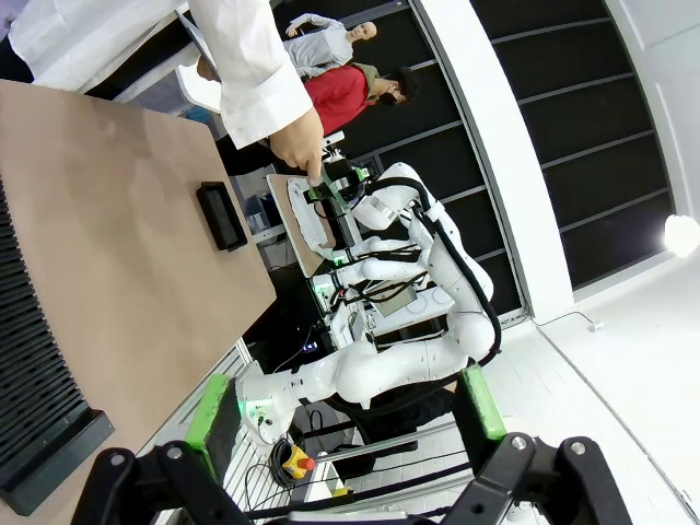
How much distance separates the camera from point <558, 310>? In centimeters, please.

Somewhere near 485.0 centimeters.

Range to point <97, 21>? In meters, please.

0.474 meters, roughly.

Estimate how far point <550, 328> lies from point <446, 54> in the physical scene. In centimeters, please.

Best guess: 366.2 centimeters.

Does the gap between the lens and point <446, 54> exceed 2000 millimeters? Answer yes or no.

Yes

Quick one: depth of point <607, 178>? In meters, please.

Estimated at 4.525 meters.

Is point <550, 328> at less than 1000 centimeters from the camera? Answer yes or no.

Yes

